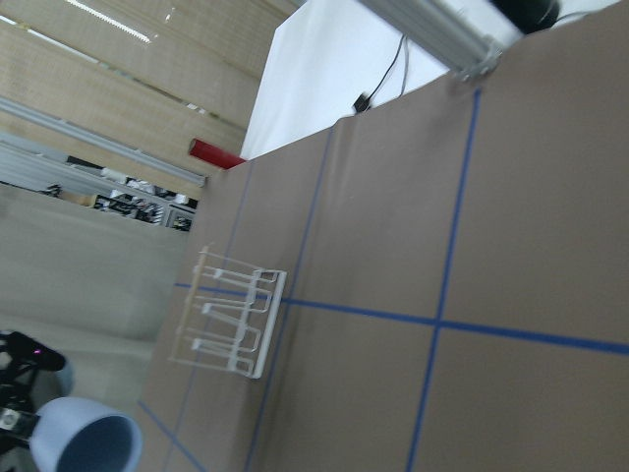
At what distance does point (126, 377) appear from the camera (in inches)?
73.16

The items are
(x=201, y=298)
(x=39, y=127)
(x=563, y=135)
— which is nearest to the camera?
(x=563, y=135)

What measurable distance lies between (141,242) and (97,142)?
47.2 cm

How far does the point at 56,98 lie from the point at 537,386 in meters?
1.834

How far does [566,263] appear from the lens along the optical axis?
499 millimetres

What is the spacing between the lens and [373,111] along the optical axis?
0.879m

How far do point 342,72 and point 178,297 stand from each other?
2.848 feet

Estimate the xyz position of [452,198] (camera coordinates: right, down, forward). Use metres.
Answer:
(0.198, -0.052, 0.650)

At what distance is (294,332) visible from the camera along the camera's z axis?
0.868 metres

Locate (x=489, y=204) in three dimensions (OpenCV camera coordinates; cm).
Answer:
(23.2, -4.0, 60.1)

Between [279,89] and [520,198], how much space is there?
39.60 inches

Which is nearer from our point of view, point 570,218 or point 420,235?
point 570,218

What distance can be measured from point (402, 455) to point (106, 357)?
1.601m

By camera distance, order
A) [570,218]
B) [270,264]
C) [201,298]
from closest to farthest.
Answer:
1. [570,218]
2. [270,264]
3. [201,298]

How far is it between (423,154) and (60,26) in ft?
5.294

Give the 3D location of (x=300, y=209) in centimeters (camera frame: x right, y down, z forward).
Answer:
(-3.2, -5.4, 99.7)

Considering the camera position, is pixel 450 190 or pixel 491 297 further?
pixel 450 190

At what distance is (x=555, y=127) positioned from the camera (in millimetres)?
559

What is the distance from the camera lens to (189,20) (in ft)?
6.209

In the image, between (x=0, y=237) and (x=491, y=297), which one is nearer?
(x=491, y=297)

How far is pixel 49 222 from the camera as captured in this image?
1818 mm

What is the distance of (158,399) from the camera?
1334 millimetres

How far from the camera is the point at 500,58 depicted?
649 mm
